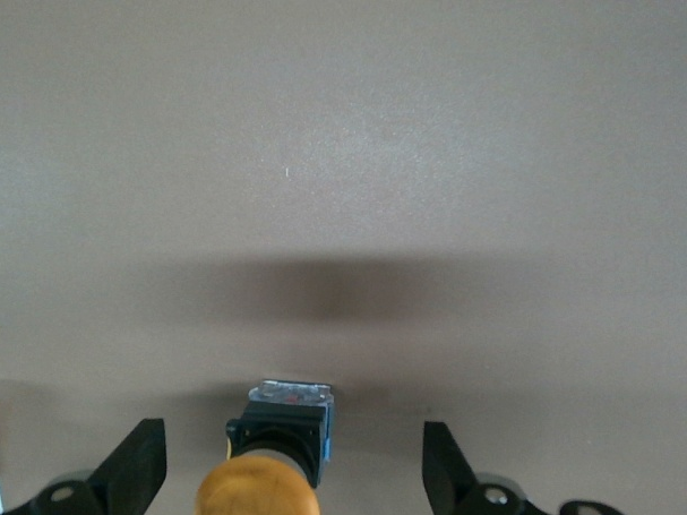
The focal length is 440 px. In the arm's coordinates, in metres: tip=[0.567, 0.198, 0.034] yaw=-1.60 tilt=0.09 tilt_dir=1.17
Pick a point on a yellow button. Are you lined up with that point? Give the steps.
Yellow button: pixel (269, 470)
Spot straight below the gripper: (298, 432)
Error right in the picture ~ -0.004 m
Error up in the picture ~ 0.004 m
Picture right, in the arm's axes = (cos(yaw), sin(yaw)) = (cos(-1.60), sin(-1.60)) = (-0.029, -1.000)
Picture up, in the arm's axes = (-sin(yaw), cos(yaw)) = (1.000, -0.029)
Move = error right * picture right + error up * picture up = -0.004 * (-0.029, -1.000) + 0.004 * (1.000, -0.029) = (0.004, 0.004) m
New position = tip + move = (0.567, 0.198) + (0.004, 0.004) = (0.571, 0.202) m
Length of the move = sqrt(0.004**2 + 0.004**2) = 0.006 m
Lined up (within 0.02 m)? 0.006 < 0.02, so yes
